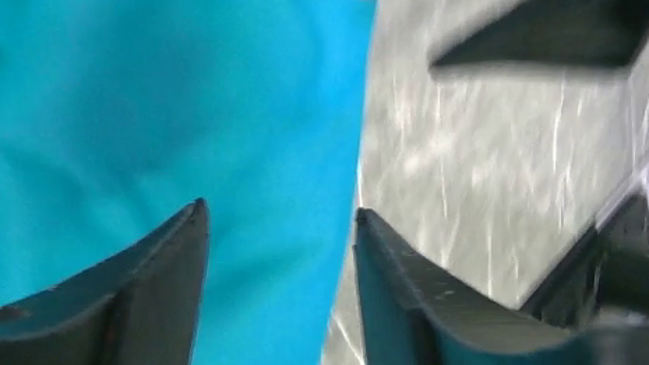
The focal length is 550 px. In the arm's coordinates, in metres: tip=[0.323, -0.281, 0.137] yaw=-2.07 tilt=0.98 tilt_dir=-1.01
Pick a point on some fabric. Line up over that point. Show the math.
Fabric: at (103, 66)
Where the gripper would land: (138, 175)
Gap right in the image ≈ -0.015 m
Gap up in the image ≈ 0.046 m
Image right, in the arm's axes = (cos(yaw), sin(yaw)) = (cos(-2.07), sin(-2.07)) = (-0.479, -0.878)
Image up, in the arm's axes = (-sin(yaw), cos(yaw)) = (0.878, -0.479)
Move = gap right × image right + gap up × image up = -0.015 × (-0.479, -0.878) + 0.046 × (0.878, -0.479) = (0.048, -0.009) m
New position = tip + move = (0.323, -0.281) + (0.048, -0.009) = (0.371, -0.290) m
Length of the move = √(0.048² + (-0.009)²) = 0.049 m
Lined up already (within 0.02 m)? 0.049 ≥ 0.02, so no
